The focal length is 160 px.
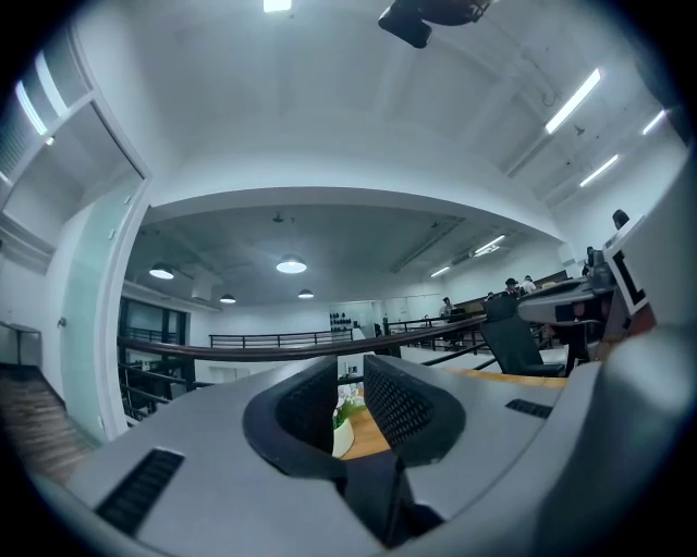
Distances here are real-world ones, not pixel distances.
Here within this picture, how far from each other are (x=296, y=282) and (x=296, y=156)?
432.0 cm

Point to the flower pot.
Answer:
(341,431)

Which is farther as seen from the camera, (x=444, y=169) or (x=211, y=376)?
(x=211, y=376)

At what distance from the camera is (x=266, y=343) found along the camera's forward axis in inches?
201.37

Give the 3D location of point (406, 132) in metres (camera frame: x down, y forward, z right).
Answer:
(-2.089, 1.864, 0.858)

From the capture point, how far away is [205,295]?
349.0cm

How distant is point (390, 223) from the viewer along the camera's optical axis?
3.428 m

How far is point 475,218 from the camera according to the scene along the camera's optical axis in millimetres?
1724

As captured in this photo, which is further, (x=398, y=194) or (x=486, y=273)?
(x=486, y=273)

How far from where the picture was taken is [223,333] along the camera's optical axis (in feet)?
15.493

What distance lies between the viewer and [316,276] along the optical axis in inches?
210.65

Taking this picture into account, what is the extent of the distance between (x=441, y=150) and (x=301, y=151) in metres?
2.007

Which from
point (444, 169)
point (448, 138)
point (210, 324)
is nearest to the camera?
point (444, 169)

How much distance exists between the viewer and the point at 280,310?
5.440 metres

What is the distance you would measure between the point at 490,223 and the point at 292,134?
2.785 meters

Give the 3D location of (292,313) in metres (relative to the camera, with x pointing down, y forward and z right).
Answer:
(1.354, 5.523, -1.938)

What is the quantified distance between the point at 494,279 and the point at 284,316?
698.1cm

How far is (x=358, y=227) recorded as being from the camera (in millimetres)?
3480
